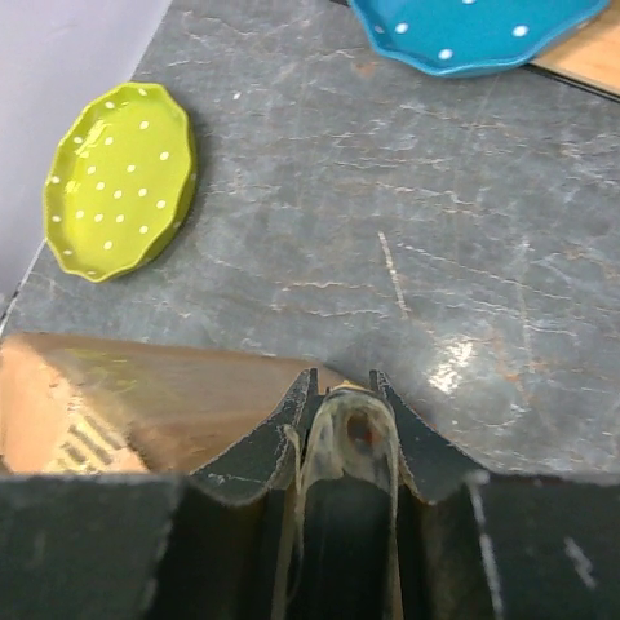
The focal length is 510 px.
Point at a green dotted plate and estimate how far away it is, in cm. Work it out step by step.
Location: (119, 186)
Edges: (89, 280), (154, 84)
Apparent size = √((154 - 89)² + (280 - 84)²) = 206 px
True size ≈ 19.3 cm
Depth = focal length · true size / apparent size = 510 · 19.3 / 206 = 47.8 cm
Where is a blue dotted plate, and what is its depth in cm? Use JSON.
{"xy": [444, 38], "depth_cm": 33.8}
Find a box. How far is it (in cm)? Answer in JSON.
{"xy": [34, 403], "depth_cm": 17.0}
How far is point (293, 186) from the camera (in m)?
0.407
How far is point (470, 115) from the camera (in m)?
0.350
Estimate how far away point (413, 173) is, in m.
0.362
